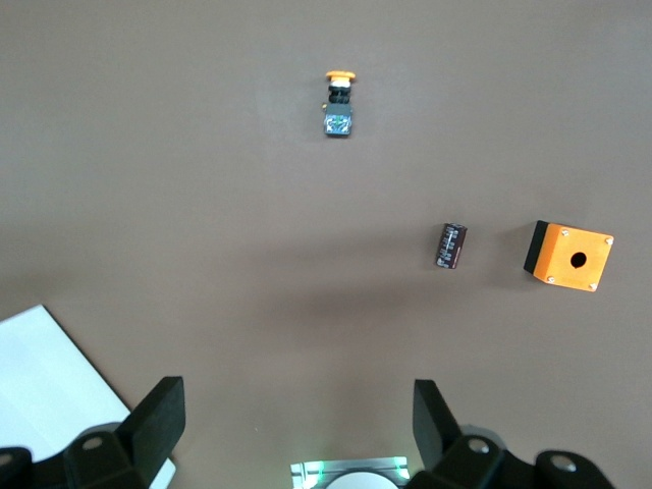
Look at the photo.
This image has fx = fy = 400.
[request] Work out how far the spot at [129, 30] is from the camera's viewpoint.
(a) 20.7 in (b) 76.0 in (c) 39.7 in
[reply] (a) 20.7 in
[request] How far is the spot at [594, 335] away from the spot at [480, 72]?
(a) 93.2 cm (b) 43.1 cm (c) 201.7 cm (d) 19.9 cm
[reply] (b) 43.1 cm
